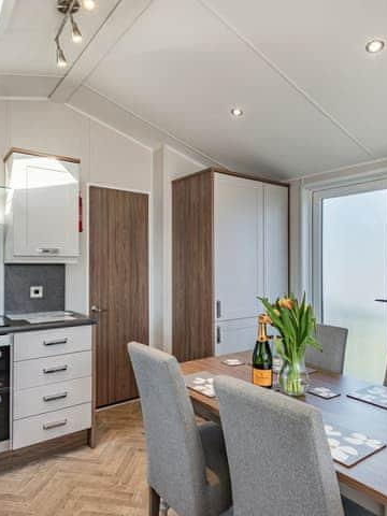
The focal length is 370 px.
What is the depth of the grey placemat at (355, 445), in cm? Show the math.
Endpoints: (324, 429), (385, 446)
Physical span: about 20.8 cm
Span in pixels = sqrt((385 - 324)^2 + (446 - 429)^2) = 63 px
Distance from the camera = focal length * physical span / span in pixels = 370 * 20.8 / 63 = 122.2 cm
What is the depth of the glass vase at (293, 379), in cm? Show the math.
Endpoints: (301, 359), (301, 396)
Physical span: about 16.4 cm
Span in pixels = 396 - 359 = 37 px
Distance from the camera = focal length * physical span / span in pixels = 370 * 16.4 / 37 = 164.0 cm
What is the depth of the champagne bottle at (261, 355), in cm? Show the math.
Endpoints: (262, 314), (262, 387)
Physical span: about 33.8 cm
Span in pixels = 387 - 314 = 73 px
Distance from the camera = focal length * physical span / span in pixels = 370 * 33.8 / 73 = 171.3 cm
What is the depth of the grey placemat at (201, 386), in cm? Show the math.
Endpoints: (185, 381), (213, 381)
Physical span: about 14.2 cm
Span in pixels = 213 - 185 = 28 px
Distance from the camera = focal length * physical span / span in pixels = 370 * 14.2 / 28 = 187.6 cm
